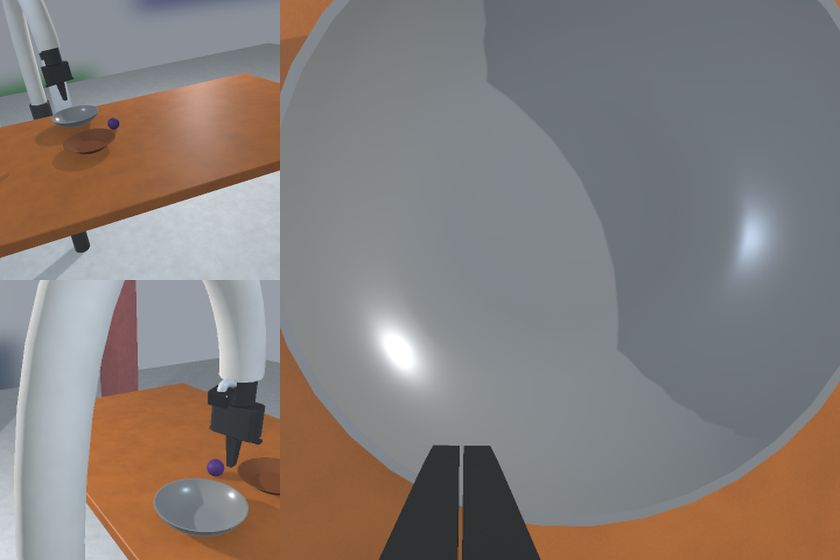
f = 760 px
Operator: Of the two, pixel column 300, row 9 and pixel column 710, row 544, which is closest to the camera?
Robot: pixel column 300, row 9
Operator: What's the z-distance of the bowl at column 578, row 235 from the camera? In mm, please. Roughly is fine.
Robot: 241
Operator: From the camera, how far is pixel column 373, row 214? In mm, please. Roughly is fine.
Robot: 223
